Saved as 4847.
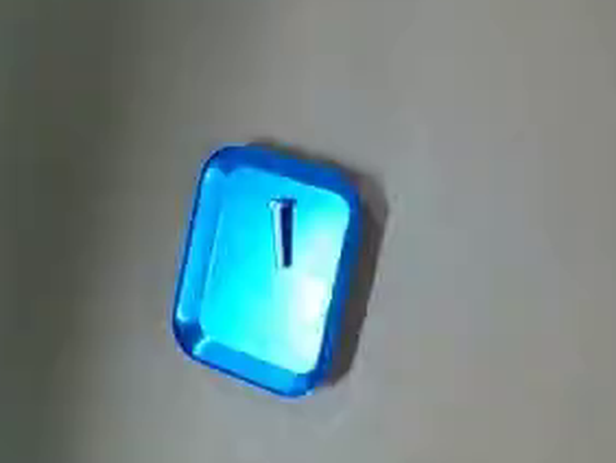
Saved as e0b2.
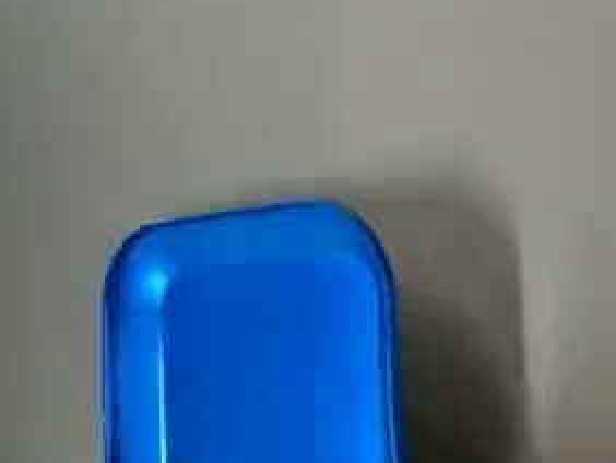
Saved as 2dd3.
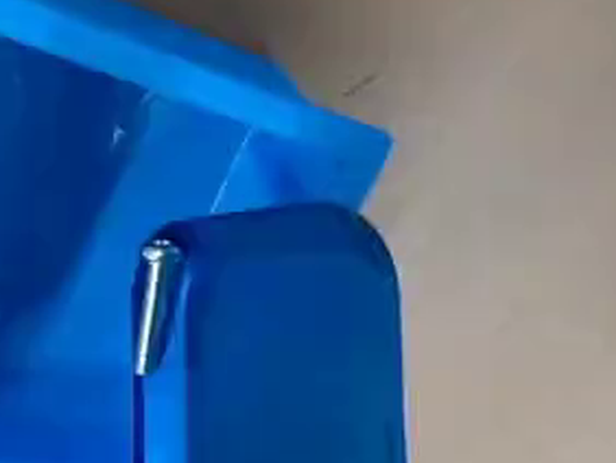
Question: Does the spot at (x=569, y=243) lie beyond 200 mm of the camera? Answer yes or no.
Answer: yes

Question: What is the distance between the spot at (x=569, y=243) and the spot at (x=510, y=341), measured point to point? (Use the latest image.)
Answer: 55 mm

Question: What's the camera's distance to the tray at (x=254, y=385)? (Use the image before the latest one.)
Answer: 173 mm

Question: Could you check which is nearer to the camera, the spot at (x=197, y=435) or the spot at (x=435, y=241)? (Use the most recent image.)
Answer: the spot at (x=197, y=435)

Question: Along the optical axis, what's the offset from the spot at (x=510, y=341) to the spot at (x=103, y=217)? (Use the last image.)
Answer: -80 mm

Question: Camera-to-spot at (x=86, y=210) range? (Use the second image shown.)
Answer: 225 mm

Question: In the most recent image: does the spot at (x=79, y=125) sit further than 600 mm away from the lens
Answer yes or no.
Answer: no

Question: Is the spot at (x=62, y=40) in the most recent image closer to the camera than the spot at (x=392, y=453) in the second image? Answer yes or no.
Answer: no

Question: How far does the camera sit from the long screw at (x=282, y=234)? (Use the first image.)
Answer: 405 mm

